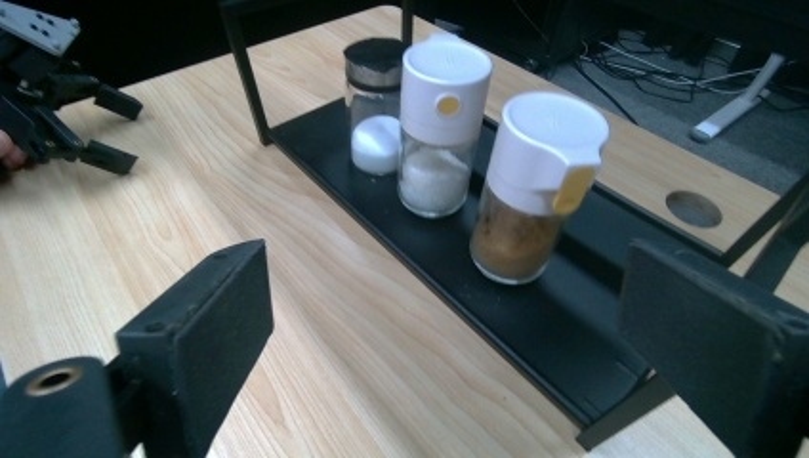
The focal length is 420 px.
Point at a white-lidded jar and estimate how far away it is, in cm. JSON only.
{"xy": [554, 128], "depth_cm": 22.7}
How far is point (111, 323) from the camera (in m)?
0.298
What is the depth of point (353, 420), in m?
0.259
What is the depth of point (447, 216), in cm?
35.7
